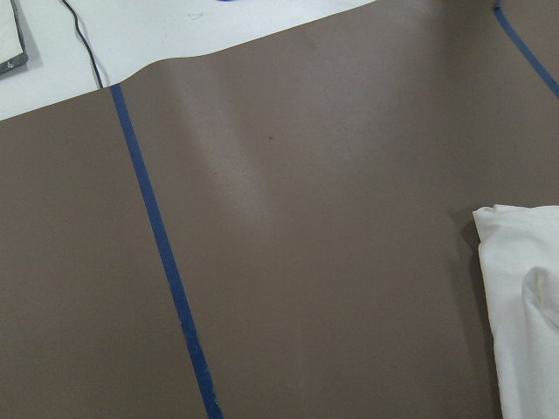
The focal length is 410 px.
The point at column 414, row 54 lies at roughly 40.9 centimeters from the camera.
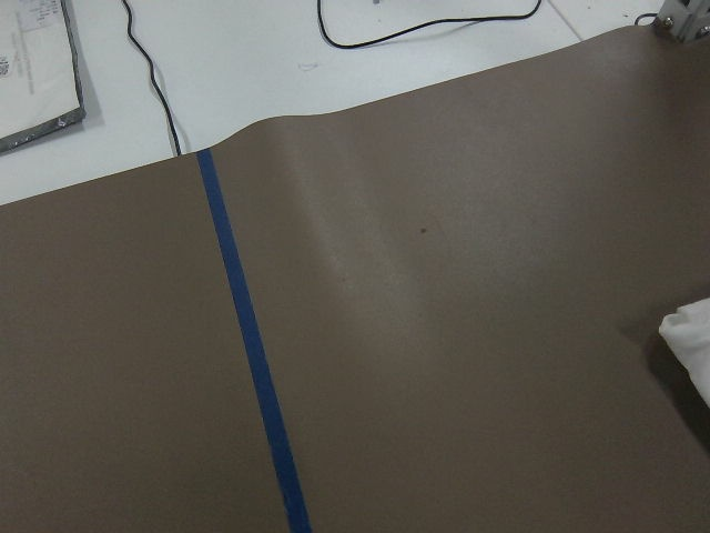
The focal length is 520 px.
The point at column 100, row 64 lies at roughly 56.3 centimeters from the camera.
